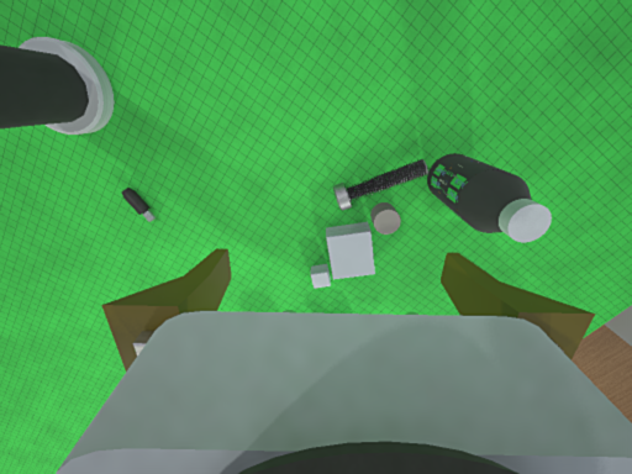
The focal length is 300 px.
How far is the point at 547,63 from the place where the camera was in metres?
0.300

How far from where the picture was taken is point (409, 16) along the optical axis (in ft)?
0.939

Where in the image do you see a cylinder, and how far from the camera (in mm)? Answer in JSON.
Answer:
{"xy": [385, 217], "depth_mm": 344}

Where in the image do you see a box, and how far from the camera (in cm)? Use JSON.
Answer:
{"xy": [351, 249], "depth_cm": 35.9}

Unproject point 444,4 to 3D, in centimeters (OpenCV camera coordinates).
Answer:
(12.3, -22.2, 28.2)

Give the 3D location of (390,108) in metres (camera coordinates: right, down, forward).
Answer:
(0.081, -0.140, 0.320)

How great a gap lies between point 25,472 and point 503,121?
1.083 metres

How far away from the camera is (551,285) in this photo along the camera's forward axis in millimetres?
409

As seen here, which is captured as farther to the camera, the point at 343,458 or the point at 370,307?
the point at 370,307

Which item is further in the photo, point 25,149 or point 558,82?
point 25,149

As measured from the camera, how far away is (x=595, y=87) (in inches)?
12.10

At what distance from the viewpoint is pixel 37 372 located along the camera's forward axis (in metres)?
0.504

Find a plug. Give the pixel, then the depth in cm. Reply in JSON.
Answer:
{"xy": [137, 204], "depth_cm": 35.8}

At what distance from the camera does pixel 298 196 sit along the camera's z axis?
0.364 metres

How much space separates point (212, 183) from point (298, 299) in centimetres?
19.7

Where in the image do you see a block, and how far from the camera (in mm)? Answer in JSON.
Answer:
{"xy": [320, 275], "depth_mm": 385}

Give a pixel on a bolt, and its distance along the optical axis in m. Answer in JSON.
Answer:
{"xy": [379, 183], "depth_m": 0.333}

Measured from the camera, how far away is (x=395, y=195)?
361 millimetres

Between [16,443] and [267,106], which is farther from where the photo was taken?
[16,443]

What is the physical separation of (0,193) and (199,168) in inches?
10.19

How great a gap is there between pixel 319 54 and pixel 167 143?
7.70 inches

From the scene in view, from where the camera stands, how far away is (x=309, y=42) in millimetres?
297

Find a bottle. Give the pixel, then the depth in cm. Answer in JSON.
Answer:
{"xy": [488, 198], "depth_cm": 23.9}
